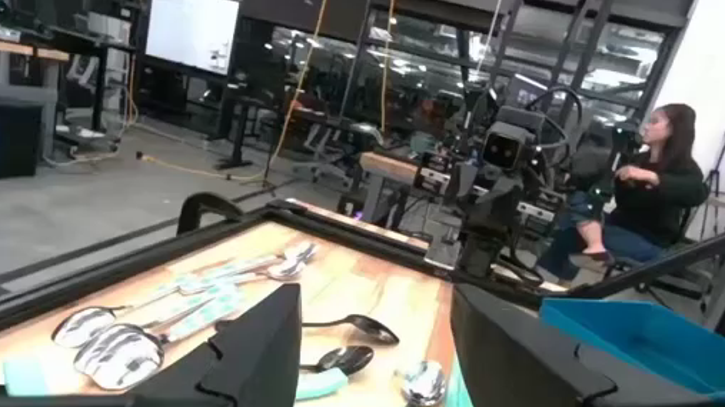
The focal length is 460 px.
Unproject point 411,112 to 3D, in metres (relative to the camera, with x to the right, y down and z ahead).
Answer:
(0.502, -0.958, 4.967)

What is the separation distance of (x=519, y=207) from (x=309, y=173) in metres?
4.81

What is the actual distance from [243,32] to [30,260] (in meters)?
3.71

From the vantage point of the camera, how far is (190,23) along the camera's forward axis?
5097 mm

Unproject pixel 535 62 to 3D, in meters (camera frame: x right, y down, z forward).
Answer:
(1.790, -1.468, 4.988)

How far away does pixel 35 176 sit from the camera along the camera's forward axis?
10.166 ft

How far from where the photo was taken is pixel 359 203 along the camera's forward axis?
2.87 meters

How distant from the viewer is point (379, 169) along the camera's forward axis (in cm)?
211.3

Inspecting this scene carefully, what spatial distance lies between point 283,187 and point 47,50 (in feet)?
7.25

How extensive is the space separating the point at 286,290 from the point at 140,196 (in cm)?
356.6

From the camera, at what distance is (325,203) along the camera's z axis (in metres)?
4.33

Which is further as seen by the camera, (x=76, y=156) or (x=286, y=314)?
(x=76, y=156)

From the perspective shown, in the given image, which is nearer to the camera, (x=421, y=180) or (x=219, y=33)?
(x=421, y=180)

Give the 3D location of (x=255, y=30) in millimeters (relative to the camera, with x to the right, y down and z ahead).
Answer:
(-1131, -1811, 4871)

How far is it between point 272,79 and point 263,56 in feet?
1.56

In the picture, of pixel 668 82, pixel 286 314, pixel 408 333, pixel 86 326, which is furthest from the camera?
pixel 668 82

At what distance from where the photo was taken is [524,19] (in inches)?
194.77

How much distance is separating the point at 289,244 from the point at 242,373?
0.66 m

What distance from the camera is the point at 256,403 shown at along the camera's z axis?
0.07m

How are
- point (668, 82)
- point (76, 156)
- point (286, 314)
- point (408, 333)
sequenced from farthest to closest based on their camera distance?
point (668, 82) → point (76, 156) → point (408, 333) → point (286, 314)

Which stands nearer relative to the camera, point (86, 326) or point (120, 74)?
point (86, 326)

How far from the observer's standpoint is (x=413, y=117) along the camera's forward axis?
496.7cm

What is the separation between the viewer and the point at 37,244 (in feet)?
7.19
